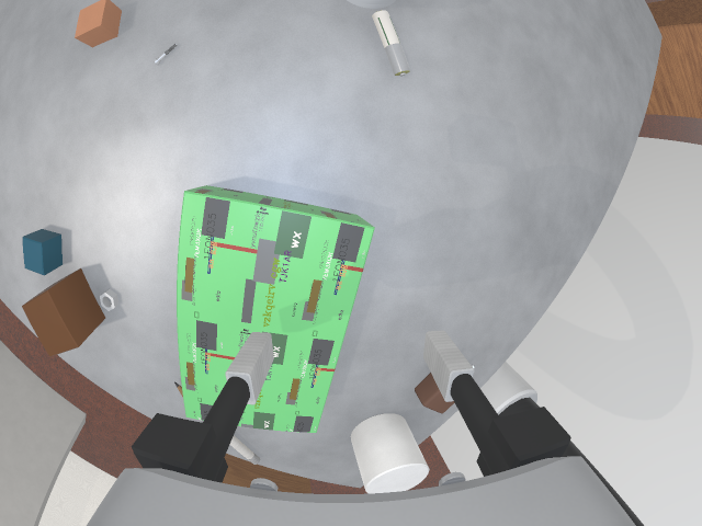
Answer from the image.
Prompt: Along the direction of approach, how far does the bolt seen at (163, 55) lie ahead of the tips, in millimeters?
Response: 25 mm

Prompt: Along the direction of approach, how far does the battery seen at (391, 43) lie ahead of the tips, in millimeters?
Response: 43 mm

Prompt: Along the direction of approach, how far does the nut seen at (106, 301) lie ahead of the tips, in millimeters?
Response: 34 mm

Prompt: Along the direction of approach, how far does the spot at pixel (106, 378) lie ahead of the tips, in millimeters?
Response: 39 mm

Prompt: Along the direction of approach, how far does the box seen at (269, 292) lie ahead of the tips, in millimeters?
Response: 19 mm

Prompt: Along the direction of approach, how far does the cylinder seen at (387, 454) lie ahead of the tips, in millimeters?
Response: 44 mm

